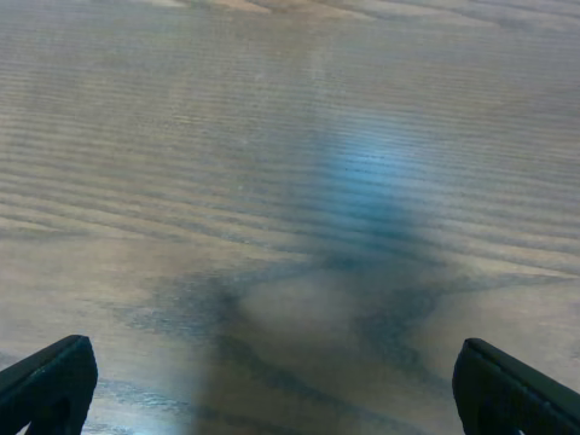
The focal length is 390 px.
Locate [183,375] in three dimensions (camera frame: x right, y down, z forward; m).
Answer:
(-0.049, 0.072, 0.175)

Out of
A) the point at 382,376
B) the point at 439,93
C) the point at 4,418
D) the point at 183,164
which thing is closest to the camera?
the point at 4,418

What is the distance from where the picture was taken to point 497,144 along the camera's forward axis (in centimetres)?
23.4

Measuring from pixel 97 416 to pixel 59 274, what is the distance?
0.235 feet

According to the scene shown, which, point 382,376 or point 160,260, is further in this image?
point 160,260

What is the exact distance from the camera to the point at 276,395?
173 mm

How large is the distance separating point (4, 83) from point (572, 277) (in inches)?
13.82

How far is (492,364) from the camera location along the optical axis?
0.269ft

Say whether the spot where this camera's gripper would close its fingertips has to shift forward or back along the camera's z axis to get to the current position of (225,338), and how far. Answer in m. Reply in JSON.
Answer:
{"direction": "forward", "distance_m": 0.088}

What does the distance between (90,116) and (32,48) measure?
3.15 inches

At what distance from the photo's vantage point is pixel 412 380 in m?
0.18

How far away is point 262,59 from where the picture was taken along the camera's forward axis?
0.26 m

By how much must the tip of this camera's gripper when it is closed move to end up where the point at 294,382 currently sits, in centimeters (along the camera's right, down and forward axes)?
(0.7, 4.0, 8.0)

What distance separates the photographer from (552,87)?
0.833 feet

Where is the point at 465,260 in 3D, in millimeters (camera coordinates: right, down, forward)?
(89, 22, 203)

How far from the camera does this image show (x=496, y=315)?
191 mm

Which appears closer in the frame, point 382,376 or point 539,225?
point 382,376

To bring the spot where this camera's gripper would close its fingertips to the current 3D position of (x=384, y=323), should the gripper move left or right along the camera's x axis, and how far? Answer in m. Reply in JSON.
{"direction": "right", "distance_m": 0.050}

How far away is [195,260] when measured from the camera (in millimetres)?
199

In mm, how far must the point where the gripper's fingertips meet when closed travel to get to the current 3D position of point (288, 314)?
94

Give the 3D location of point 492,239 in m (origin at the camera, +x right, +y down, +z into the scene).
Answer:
(0.105, 0.012, 0.208)

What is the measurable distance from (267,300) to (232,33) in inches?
7.39

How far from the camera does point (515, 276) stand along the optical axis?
0.655 feet

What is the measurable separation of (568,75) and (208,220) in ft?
0.81

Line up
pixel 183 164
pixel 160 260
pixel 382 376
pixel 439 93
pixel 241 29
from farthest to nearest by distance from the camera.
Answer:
pixel 241 29, pixel 439 93, pixel 183 164, pixel 160 260, pixel 382 376

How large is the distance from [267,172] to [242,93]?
0.06 metres

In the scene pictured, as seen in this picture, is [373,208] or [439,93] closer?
[373,208]
